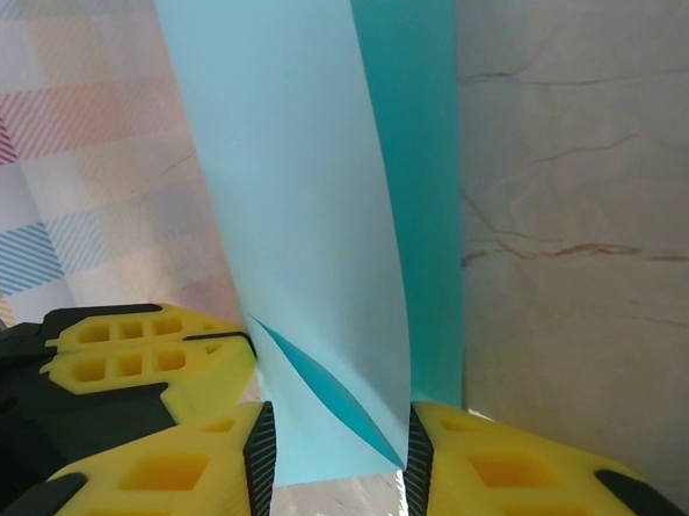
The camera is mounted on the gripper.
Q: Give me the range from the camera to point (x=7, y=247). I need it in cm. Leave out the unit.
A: 60.5
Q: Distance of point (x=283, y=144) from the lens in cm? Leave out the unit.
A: 10.3
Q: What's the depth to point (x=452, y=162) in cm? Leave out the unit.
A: 7.6
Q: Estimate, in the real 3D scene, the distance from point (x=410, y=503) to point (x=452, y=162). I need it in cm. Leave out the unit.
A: 6.3
